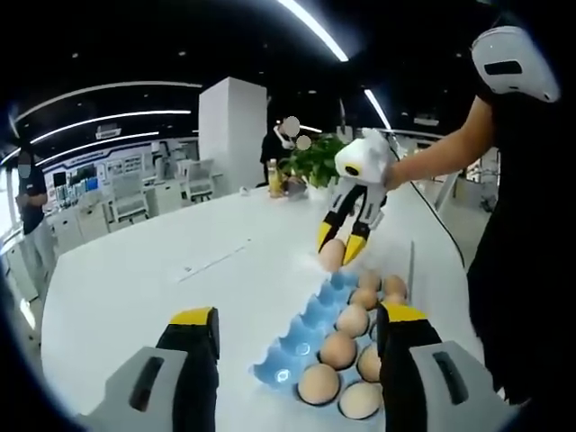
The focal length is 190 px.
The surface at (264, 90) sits 2.95 metres from the camera.
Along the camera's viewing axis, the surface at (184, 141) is 4.38 metres out.
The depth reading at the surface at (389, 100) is 3.35 metres.
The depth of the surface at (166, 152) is 4.09 metres.
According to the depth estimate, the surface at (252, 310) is 0.28 metres from the camera.
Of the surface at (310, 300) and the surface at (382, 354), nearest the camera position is the surface at (382, 354).
